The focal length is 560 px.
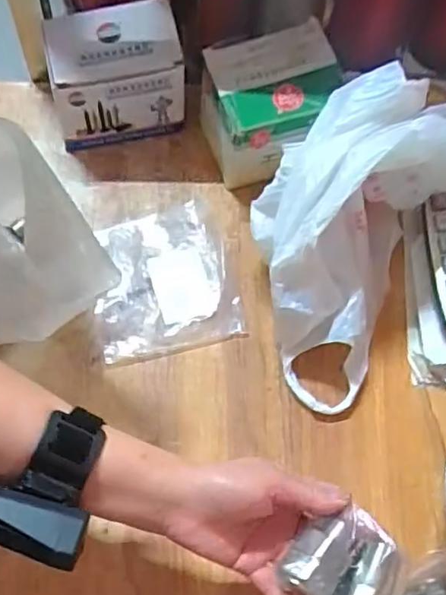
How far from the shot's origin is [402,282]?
0.56 m

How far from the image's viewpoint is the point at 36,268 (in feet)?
1.31

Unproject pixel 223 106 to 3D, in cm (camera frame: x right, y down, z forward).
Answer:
(-0.4, -15.4, 56.0)

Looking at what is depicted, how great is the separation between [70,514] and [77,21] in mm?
479

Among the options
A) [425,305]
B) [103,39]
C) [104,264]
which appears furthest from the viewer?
[103,39]

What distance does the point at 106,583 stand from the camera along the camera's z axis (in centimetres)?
41.3

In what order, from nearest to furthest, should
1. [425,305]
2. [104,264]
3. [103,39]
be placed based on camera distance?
[104,264], [425,305], [103,39]

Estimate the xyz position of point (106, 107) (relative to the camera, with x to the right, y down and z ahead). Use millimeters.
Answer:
(-114, -166, 590)

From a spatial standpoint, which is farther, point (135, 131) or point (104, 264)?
point (135, 131)

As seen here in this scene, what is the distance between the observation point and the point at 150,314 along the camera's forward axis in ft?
1.73

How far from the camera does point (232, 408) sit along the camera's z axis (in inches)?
19.49

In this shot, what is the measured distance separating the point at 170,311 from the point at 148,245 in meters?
0.08

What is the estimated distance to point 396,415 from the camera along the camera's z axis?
0.51 m

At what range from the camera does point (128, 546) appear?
1.402 feet

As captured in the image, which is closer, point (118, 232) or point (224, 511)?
point (224, 511)

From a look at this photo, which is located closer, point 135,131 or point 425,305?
point 425,305

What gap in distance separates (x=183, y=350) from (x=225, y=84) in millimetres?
240

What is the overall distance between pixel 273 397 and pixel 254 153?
0.23 meters

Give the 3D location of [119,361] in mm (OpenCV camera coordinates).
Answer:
(-96, 61, 507)

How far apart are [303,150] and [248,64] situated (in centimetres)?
13.5

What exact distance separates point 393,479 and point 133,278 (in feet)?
0.98

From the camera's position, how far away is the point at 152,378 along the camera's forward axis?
504 millimetres

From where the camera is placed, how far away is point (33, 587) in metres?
0.41
